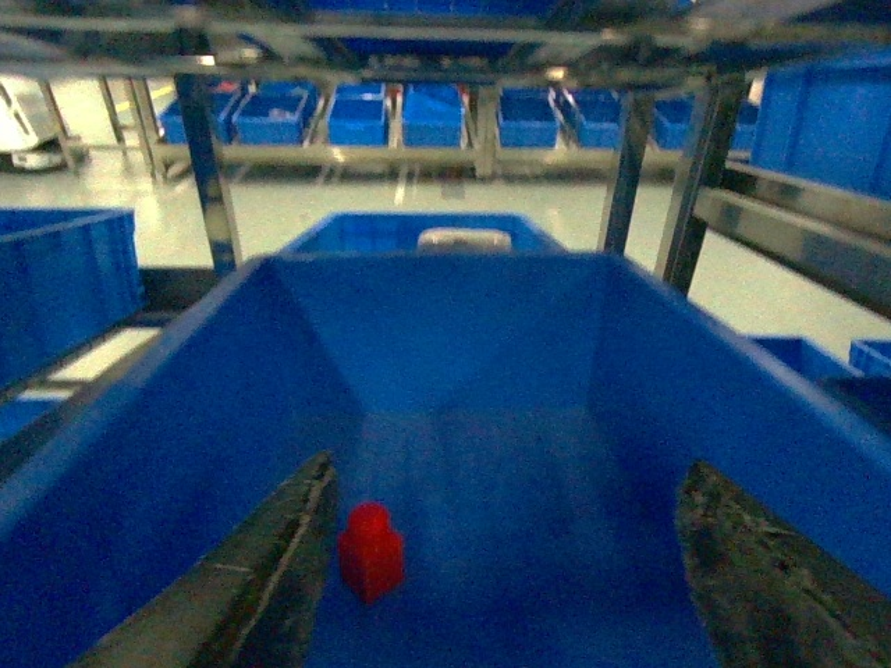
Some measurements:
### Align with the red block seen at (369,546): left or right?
left

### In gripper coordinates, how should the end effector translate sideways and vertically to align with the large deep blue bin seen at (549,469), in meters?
0.070 meters right, then 0.278 meters down

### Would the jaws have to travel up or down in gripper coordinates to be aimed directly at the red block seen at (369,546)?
down

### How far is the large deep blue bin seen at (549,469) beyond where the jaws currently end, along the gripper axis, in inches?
11.8 inches

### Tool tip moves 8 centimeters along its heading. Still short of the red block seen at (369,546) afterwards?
yes

